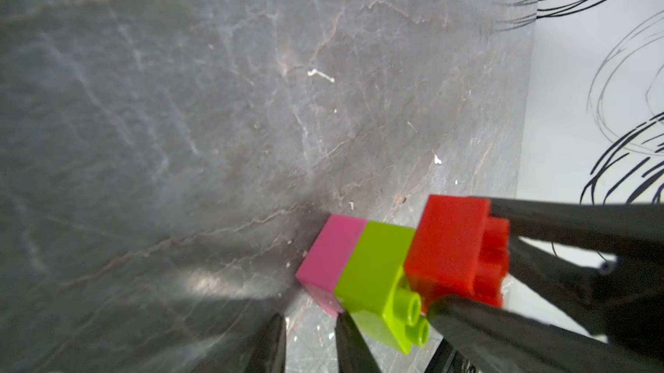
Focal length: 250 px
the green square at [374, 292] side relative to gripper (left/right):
right
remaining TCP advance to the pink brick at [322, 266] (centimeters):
1.2
